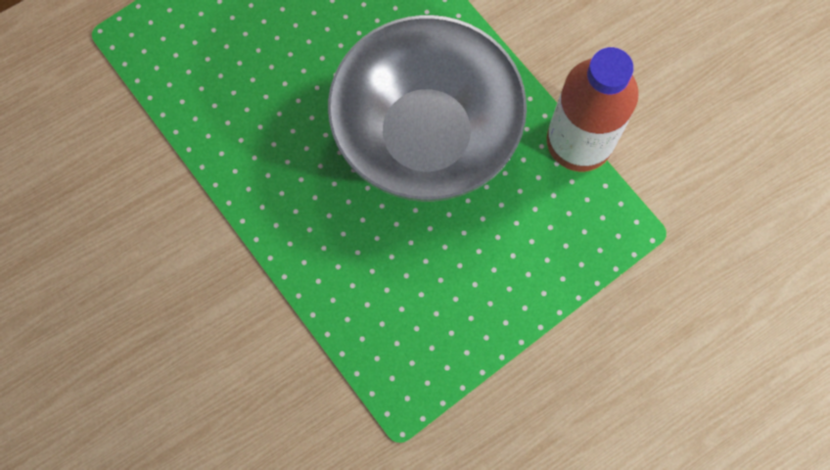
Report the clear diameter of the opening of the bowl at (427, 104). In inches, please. 6 inches
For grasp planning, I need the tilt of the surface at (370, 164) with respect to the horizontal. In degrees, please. 45 deg
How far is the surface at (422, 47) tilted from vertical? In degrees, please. 39 deg
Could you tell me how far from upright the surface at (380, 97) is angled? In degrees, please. 53 deg
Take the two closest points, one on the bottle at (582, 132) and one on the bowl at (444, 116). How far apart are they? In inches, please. 1 inch
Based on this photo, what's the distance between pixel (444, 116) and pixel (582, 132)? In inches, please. 5 inches
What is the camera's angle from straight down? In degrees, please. 16 deg
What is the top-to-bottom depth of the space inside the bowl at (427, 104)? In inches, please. 2 inches
